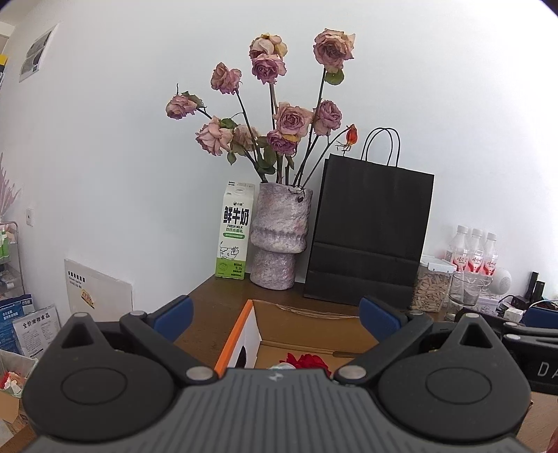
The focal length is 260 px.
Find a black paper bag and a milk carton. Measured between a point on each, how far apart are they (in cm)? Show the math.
Black paper bag: at (372, 208), depth ≈ 54.8 cm
Milk carton: at (235, 213), depth ≈ 60.6 cm
Gap across the image ≈ 30.9 cm
Depth gap = 60.6 − 54.8 = 5.8 cm
Straight-line distance = √(gap across the image² + depth gap²) = √(30.9² + 5.8²) = 31.4 cm
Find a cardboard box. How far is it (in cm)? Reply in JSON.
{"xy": [268, 331], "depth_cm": 36.2}
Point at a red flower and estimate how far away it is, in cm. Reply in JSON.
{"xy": [307, 360], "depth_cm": 26.1}
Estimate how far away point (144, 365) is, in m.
0.057
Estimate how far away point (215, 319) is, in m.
0.422
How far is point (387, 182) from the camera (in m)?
0.539
